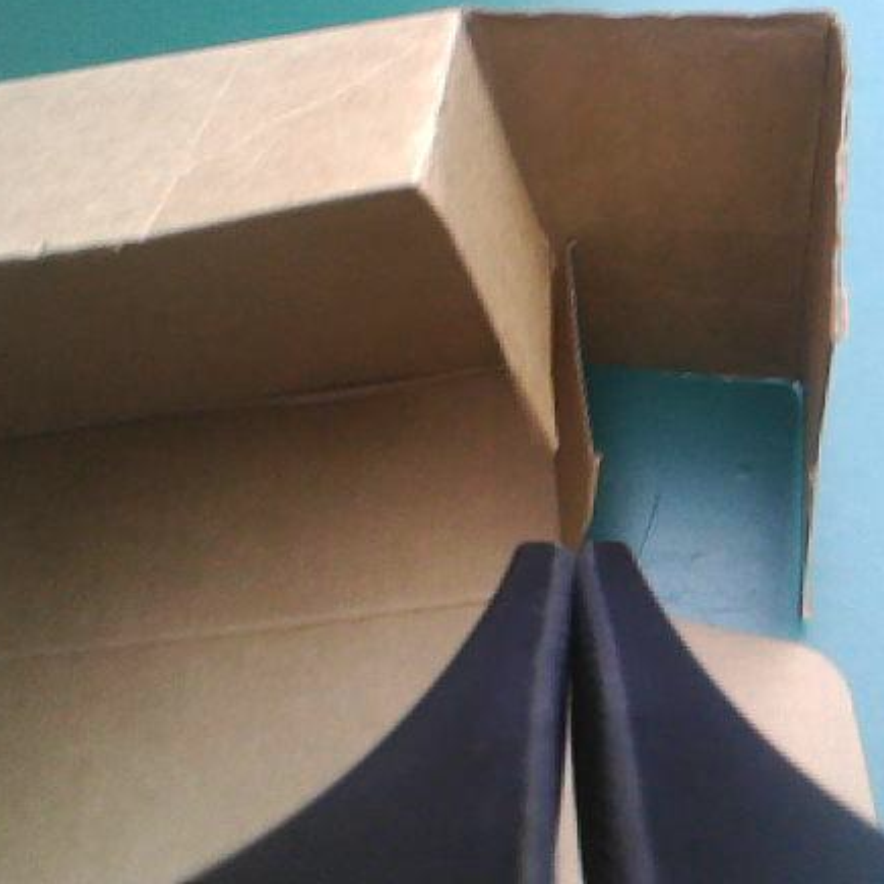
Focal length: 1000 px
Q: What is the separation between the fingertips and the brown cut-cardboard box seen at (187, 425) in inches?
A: 13.2
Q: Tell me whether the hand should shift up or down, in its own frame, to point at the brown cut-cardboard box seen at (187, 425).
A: down
